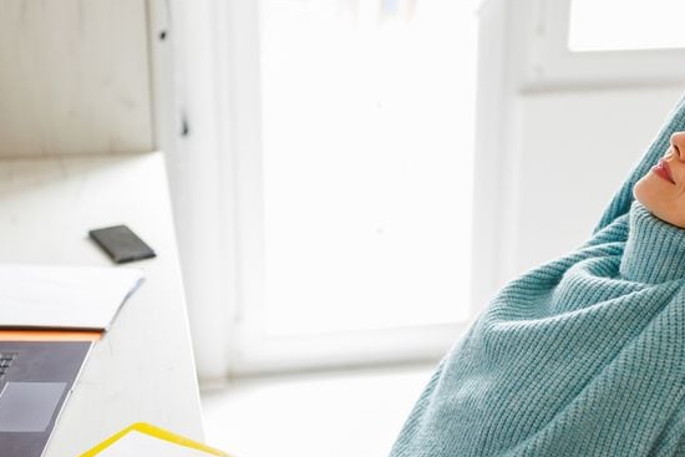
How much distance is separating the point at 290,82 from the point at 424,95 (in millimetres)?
615

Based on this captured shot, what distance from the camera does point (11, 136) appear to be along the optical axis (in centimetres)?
223

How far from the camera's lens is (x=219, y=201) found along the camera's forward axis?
109 inches

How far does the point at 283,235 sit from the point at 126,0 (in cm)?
132

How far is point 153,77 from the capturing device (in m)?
2.24

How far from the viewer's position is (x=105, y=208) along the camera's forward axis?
6.51 ft

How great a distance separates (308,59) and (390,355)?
128 centimetres

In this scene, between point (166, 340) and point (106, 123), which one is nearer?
point (166, 340)

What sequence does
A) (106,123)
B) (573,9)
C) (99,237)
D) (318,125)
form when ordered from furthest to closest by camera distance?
1. (318,125)
2. (573,9)
3. (106,123)
4. (99,237)

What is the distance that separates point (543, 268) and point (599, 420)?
0.95 ft

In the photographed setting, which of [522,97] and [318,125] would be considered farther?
[318,125]

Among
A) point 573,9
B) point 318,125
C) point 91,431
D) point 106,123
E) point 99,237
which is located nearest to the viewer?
point 91,431

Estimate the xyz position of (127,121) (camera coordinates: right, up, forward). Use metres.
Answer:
(-0.45, 0.22, 2.26)

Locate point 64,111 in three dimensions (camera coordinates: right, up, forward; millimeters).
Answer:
(-574, 242, 2234)

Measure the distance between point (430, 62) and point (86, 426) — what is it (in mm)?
2296

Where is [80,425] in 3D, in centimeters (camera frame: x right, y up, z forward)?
(-31, -23, 128)

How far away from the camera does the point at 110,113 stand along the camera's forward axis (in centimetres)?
225

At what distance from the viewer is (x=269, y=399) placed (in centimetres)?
282

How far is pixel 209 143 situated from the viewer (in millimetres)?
2707

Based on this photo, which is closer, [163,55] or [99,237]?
[99,237]

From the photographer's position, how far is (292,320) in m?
2.98

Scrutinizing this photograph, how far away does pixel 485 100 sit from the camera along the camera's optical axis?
2764 mm

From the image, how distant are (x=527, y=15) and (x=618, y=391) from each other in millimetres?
1707
